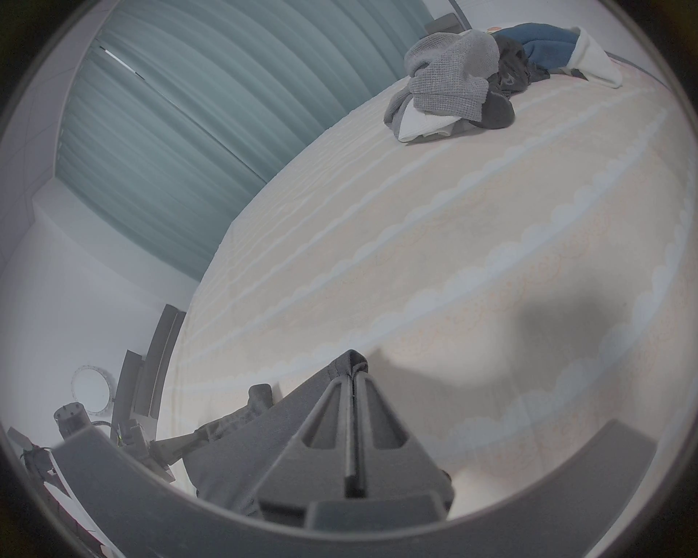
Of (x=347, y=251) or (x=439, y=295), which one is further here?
(x=347, y=251)

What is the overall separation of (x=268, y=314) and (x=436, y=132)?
0.305 meters

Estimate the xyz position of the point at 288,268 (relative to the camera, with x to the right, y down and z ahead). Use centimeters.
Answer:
(-8.1, -1.5, 24.8)

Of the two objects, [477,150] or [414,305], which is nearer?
[414,305]

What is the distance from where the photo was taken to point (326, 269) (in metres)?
0.193

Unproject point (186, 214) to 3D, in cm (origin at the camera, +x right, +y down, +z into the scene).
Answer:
(-148.9, -60.4, 134.5)

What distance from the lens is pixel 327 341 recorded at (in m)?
0.145

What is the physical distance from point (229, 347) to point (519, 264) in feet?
1.145

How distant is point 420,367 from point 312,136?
145.2 centimetres

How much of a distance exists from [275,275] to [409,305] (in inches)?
8.14

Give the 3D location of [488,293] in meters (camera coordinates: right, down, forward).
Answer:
(0.078, 0.007, 0.091)

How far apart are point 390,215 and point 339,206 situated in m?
0.100

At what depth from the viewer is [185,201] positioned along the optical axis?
125.0 cm

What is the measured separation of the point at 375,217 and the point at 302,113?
4.319 ft

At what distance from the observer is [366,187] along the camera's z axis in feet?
0.748

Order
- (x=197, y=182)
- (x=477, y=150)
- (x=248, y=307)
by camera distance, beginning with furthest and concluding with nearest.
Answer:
(x=197, y=182), (x=248, y=307), (x=477, y=150)

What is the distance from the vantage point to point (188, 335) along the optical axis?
0.501 meters

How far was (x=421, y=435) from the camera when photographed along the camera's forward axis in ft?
0.250

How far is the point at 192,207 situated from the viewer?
1311mm

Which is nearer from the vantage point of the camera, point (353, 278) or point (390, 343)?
point (390, 343)

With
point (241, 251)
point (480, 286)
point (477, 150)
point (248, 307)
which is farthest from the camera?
point (241, 251)

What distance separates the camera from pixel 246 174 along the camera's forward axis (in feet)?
3.985

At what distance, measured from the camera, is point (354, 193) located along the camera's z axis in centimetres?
24.0
